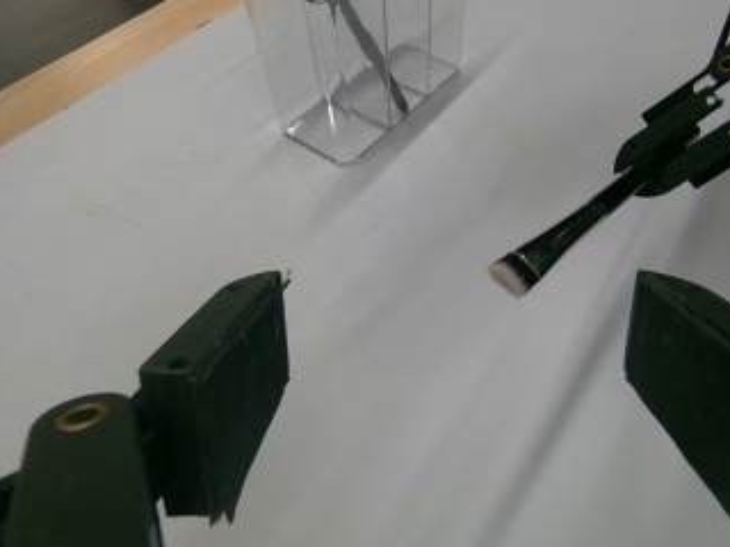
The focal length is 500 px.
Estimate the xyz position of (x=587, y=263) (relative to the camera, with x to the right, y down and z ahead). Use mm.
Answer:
(117, -5, 250)

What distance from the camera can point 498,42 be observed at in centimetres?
36.4

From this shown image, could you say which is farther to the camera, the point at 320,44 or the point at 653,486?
the point at 320,44

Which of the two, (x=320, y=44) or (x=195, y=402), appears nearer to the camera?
(x=195, y=402)

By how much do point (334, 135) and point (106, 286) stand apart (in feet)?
0.483

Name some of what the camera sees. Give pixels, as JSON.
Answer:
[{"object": "thin black brush", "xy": [578, 224]}]

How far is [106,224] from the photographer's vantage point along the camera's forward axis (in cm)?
29.4

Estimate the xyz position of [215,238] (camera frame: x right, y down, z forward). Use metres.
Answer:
(-0.082, -0.020, 0.281)

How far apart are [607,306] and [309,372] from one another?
0.148 m

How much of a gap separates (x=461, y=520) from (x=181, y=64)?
1.171 feet

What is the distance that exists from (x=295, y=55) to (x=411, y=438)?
0.657ft

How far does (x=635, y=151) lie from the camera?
171 mm

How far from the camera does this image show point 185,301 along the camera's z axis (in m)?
0.259

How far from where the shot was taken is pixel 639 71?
0.334 metres

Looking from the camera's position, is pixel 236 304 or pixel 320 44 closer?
pixel 236 304

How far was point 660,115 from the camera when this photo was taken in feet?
0.556

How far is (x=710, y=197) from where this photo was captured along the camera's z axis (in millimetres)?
267

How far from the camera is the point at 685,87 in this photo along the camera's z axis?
165mm
